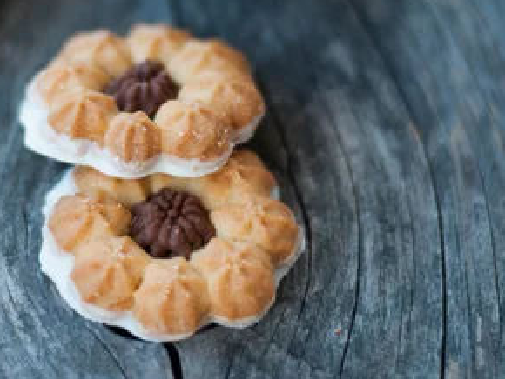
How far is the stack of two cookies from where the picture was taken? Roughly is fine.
~0.39 m

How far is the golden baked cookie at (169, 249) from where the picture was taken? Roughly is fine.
~0.37 m

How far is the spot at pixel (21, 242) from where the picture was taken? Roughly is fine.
~0.39 m

